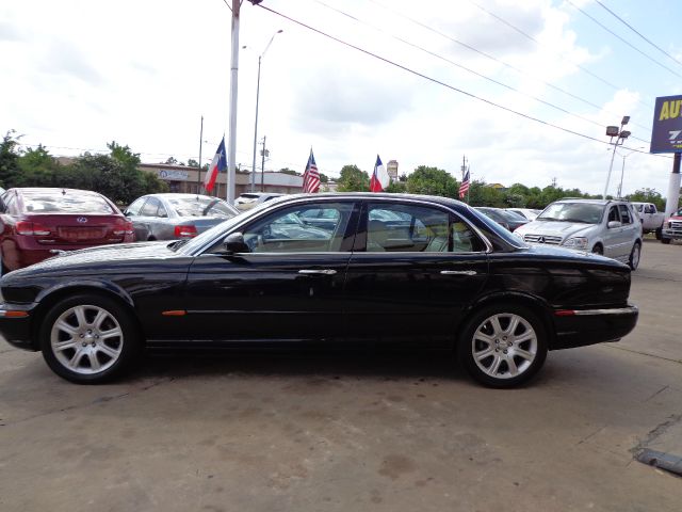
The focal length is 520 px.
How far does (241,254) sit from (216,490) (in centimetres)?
186

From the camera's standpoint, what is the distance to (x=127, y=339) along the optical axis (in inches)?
158

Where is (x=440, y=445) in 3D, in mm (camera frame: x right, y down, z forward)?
(624, 1185, 3229)

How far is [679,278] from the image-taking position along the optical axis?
1158 cm

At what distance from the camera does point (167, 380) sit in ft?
13.7

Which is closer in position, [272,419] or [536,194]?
[272,419]

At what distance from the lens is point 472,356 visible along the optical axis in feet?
13.7

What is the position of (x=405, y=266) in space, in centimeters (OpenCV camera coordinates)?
(52, 8, 412)

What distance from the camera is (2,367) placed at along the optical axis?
441 centimetres

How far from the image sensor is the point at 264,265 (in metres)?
4.06

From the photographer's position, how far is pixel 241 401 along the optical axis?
3799mm

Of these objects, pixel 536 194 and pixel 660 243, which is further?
pixel 536 194

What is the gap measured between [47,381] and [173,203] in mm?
5621

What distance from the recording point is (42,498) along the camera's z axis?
8.51 ft

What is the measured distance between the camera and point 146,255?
428 centimetres

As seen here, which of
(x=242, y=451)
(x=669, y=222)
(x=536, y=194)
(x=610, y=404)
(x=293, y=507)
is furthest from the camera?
(x=536, y=194)

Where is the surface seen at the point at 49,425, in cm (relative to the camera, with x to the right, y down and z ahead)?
(-192, 111, 339)

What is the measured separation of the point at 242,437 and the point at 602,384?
312cm

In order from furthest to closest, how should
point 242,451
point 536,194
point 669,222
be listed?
point 536,194 > point 669,222 > point 242,451

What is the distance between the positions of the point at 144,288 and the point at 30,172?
32177mm

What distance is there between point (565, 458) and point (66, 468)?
2.91 m

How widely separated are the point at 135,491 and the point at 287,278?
1.83m

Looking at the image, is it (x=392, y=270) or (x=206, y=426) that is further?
(x=392, y=270)
